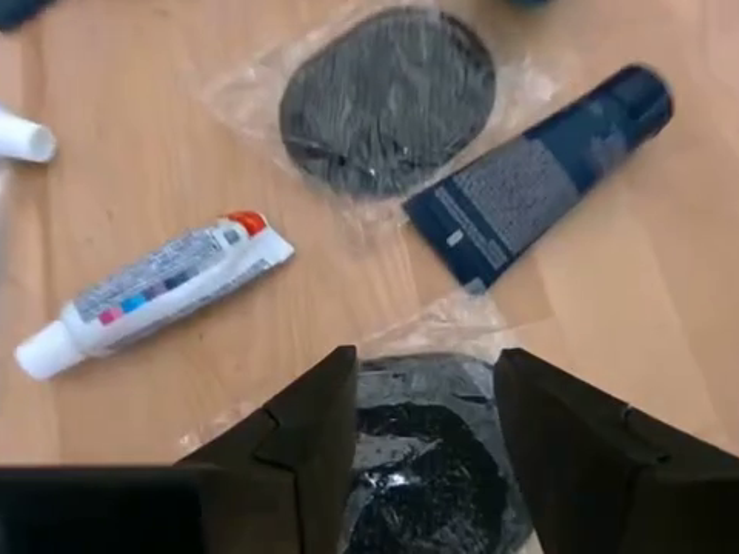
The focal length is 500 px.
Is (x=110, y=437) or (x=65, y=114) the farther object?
(x=65, y=114)

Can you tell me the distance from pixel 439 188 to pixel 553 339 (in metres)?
0.072

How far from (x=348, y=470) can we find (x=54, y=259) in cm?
16.8

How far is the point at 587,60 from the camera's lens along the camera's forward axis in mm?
222

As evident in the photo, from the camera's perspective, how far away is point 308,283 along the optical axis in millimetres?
195

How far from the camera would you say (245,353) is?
0.616ft

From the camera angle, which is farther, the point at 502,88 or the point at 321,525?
the point at 502,88

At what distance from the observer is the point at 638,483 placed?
0.186ft

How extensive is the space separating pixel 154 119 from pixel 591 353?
0.670 ft

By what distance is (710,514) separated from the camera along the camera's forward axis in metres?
0.046

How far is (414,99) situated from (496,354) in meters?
0.110

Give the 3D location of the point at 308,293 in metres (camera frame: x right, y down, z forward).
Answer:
(-0.023, 0.006, 0.194)

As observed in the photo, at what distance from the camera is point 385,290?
0.194m

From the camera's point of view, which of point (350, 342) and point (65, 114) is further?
point (65, 114)

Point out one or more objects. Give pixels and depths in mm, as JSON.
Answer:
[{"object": "white tube", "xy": [151, 293], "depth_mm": 176}, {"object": "disc", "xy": [421, 448], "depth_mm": 176}, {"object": "dark tube", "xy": [544, 171], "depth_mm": 187}]

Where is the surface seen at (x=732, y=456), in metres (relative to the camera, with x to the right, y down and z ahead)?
(0.045, 0.022, 0.061)

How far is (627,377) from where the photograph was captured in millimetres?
182

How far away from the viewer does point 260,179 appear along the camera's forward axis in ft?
0.685
